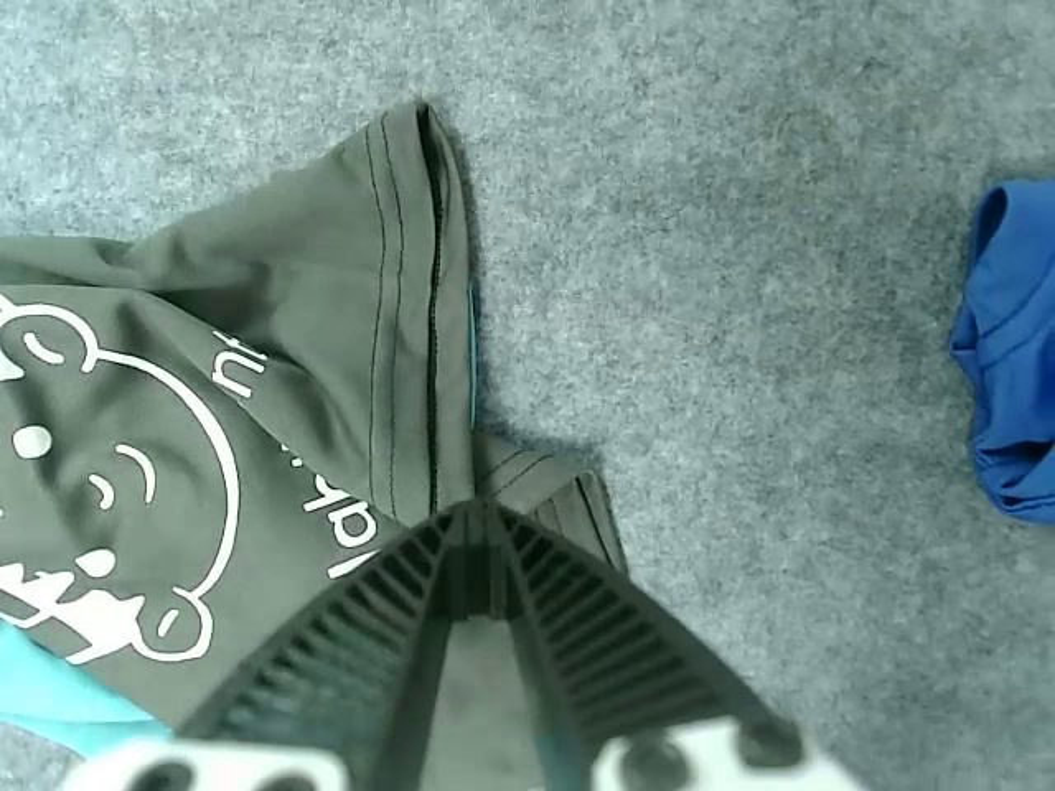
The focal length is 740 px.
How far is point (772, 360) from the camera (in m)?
0.248
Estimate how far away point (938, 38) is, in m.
0.233
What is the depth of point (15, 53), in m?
0.256
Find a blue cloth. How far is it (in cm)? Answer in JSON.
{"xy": [1006, 322], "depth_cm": 21.8}
